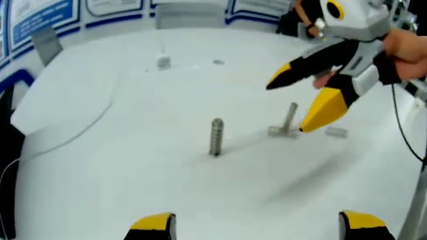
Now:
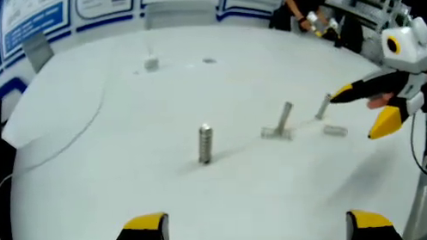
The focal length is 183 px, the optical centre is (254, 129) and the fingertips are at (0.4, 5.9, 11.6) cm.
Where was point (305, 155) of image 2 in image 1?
[308, 154]
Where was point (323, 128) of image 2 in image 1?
[326, 129]
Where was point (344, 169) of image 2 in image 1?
[345, 167]
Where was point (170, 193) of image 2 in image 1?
[178, 187]
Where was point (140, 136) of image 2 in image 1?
[151, 129]
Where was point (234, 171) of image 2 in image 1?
[241, 164]
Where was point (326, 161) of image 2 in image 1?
[328, 159]
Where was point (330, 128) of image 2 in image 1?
[332, 129]
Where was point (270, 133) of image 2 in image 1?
[276, 132]
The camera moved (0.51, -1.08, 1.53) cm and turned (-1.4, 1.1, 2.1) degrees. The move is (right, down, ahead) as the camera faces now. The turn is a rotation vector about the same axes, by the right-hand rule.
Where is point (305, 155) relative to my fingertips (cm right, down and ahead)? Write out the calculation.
Match in image 1: (308, 154)
Lens distortion: small
Corrected for the turn = (308, 154) rotated by (1.4, -1.1, -2.1) degrees = (305, 147)
Disparity in y = 147 − 155 = -8 px, too small to triangulate
Estimated depth ≈ 27.7 cm
Right of the camera ≈ 7.9 cm
Down from the camera ≈ 4.0 cm
Offset = (right, down, depth) − fingertips = (7.9, 4.0, 27.7) − (0.4, 5.9, 11.6) = (7.5, -1.9, 16.1) cm
Would the fingertips close on that exact spot? no
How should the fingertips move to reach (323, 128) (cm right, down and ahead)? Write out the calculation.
Match in image 1: (326, 129)
Lens distortion: small
Corrected for the turn = (326, 129) rotated by (1.4, -1.1, -2.1) degrees = (322, 122)
Disparity in y = 122 − 128 = -6 px, too small to triangulate
Estimated depth ≈ 33.3 cm
Right of the camera ≈ 13.2 cm
Down from the camera ≈ -0.2 cm
Offset = (right, down, depth) − fingertips = (13.2, -0.2, 33.3) − (0.4, 5.9, 11.6) = (12.8, -6.1, 21.7) cm
Would the fingertips close on that exact spot? no
